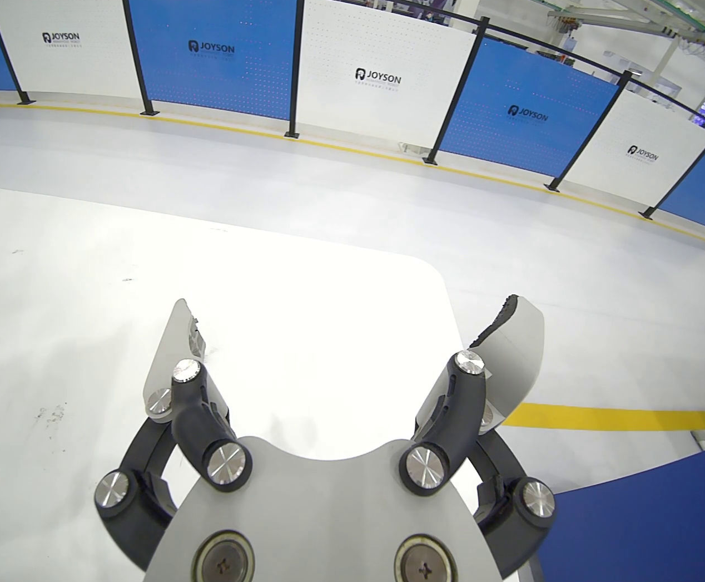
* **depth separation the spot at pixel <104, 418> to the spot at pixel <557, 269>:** 157.0 cm.
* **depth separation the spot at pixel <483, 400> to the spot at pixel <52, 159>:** 139.0 cm.
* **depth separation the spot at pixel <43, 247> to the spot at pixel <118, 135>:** 149.1 cm.
